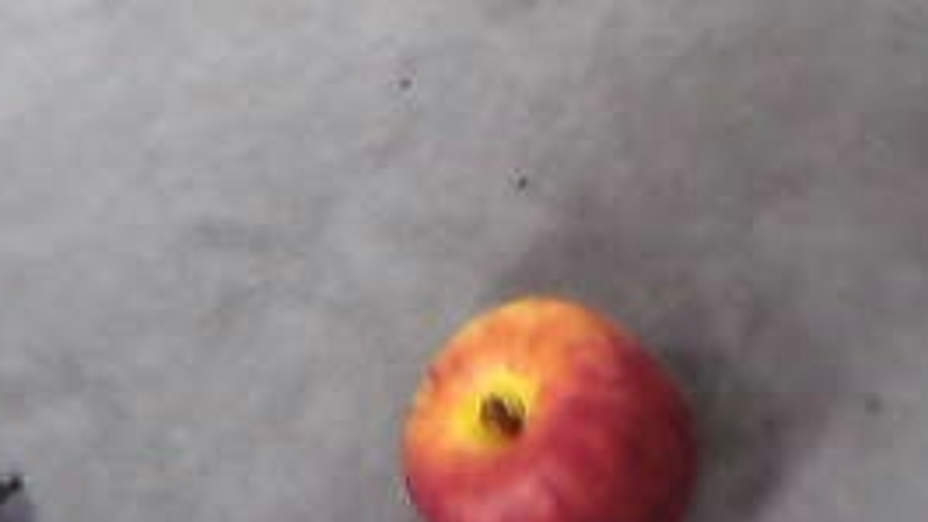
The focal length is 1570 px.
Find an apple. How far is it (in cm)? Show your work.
Pixel: (551, 432)
Edges: (422, 382), (685, 514)
Apparent size = sqrt((685 - 422)^2 + (514 - 382)^2) = 294 px
Real size: about 7.5 cm
Depth = focal length * real size / apparent size = 1570 * 7.5 / 294 = 40.1 cm
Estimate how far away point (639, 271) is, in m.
0.470
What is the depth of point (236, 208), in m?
0.548
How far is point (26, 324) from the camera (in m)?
0.558
